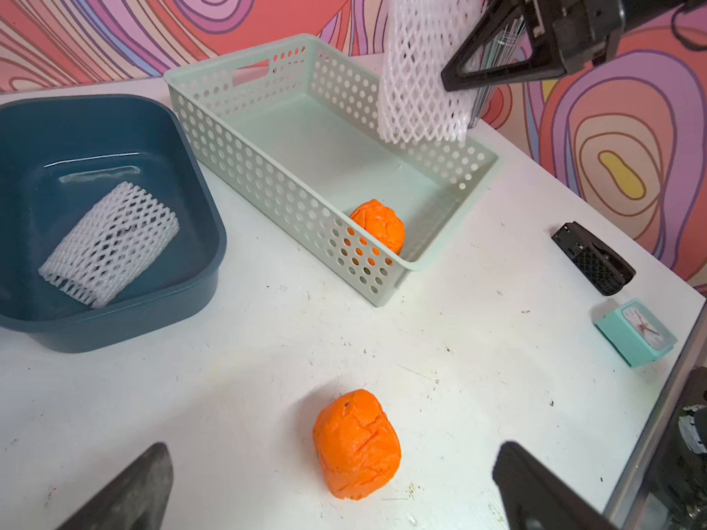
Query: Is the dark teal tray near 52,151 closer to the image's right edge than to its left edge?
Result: No
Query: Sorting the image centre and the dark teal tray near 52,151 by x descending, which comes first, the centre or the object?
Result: The centre
